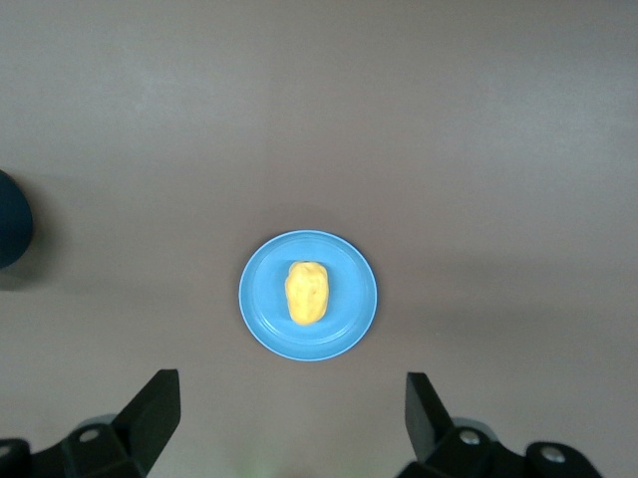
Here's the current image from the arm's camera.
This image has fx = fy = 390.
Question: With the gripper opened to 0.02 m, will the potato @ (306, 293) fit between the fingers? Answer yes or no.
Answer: No.

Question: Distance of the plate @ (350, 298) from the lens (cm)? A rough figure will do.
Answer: 57 cm.

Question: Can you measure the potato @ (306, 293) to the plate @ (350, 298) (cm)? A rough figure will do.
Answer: 8 cm.

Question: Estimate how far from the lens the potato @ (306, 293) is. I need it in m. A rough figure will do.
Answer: 0.52 m.

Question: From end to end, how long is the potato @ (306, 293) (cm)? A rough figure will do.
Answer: 9 cm.

